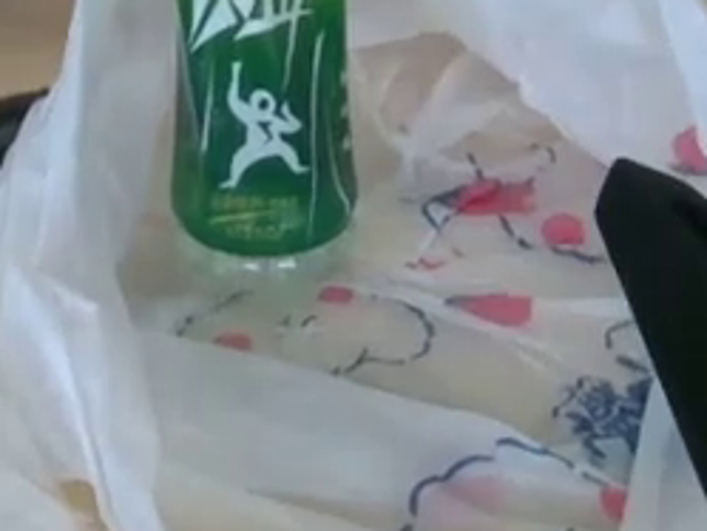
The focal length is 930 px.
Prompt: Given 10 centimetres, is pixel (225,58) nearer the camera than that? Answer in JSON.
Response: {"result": false}

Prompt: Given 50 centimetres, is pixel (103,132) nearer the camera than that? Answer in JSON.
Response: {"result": true}

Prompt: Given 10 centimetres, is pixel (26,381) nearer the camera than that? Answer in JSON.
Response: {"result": false}

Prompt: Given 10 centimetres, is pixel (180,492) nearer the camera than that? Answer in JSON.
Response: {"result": false}

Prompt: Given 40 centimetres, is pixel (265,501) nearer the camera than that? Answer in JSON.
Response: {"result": true}

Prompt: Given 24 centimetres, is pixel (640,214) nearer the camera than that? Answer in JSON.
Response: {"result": true}

